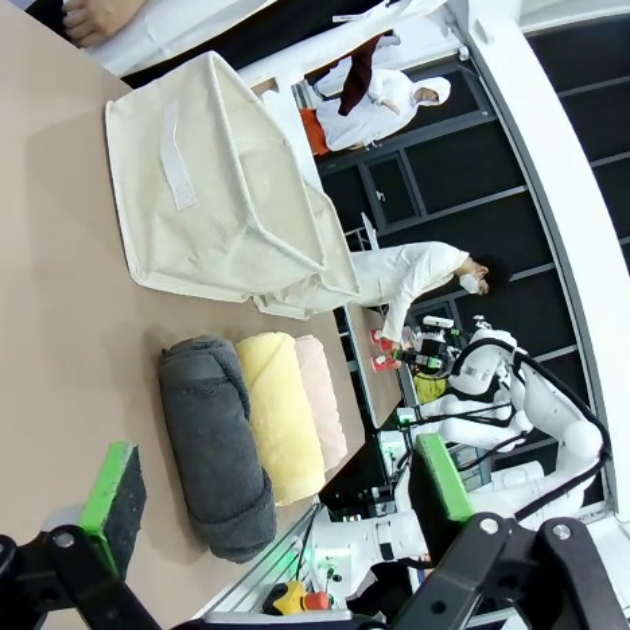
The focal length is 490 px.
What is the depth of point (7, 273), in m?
0.309
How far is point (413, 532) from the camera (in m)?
0.971
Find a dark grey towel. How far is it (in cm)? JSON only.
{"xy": [217, 443], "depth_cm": 41.3}
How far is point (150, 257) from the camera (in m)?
0.459
